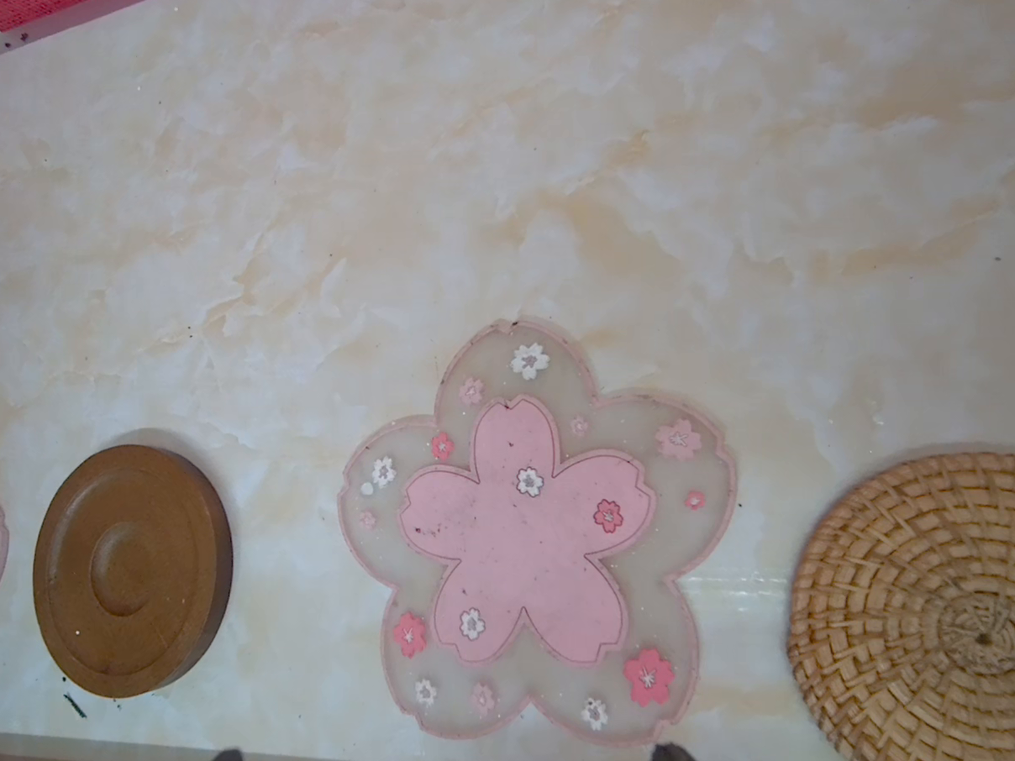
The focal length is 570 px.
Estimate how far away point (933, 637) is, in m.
0.176
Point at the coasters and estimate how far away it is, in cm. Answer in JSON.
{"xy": [533, 536], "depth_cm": 21.9}
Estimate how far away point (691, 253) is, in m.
0.216
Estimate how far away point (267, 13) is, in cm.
29.4
